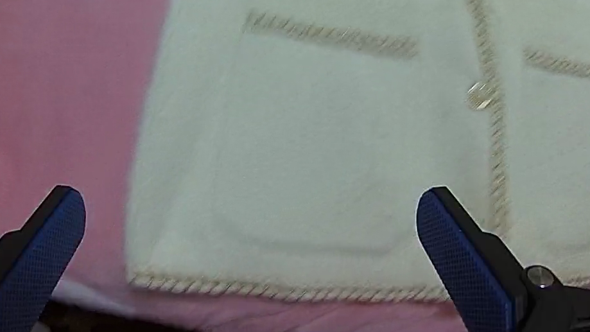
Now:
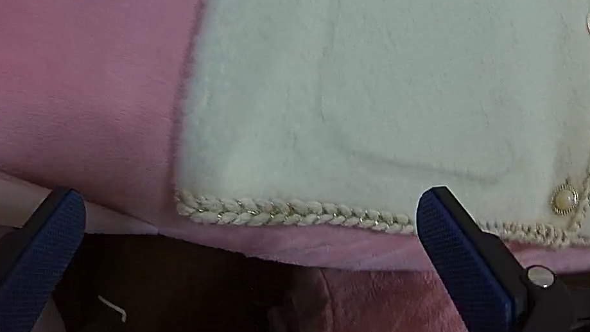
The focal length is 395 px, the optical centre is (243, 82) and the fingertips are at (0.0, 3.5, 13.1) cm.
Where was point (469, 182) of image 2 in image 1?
[359, 254]
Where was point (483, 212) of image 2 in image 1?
[381, 279]
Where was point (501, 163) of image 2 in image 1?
[386, 235]
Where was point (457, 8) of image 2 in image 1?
[317, 127]
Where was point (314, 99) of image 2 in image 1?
[211, 205]
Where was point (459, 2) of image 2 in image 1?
[319, 122]
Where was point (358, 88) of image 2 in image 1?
[239, 197]
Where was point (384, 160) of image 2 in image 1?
[271, 241]
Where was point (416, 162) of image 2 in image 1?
[299, 241]
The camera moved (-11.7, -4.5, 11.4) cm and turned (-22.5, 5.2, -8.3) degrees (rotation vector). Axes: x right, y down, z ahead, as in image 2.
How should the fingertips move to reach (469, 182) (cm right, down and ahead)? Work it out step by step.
In image 1: (359, 254)
Lens distortion: too large to triangulate
Depth ≈ 25.4 cm
Right of the camera ≈ 16.9 cm
Down from the camera ≈ 7.4 cm
Offset = (right, down, depth) - fingertips = (16.9, 7.4, 25.4) - (0.0, 3.5, 13.1) = (16.9, 3.9, 12.3) cm
Would closing now pinch that exact spot? no
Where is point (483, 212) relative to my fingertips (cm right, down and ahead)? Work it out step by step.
In image 1: (381, 279)
Lens distortion: too large to triangulate
Depth ≈ 25.5 cm
Right of the camera ≈ 18.7 cm
Down from the camera ≈ 10.2 cm
Offset = (right, down, depth) - fingertips = (18.7, 10.2, 25.5) - (0.0, 3.5, 13.1) = (18.7, 6.7, 12.4) cm
Would closing now pinch that exact spot? no
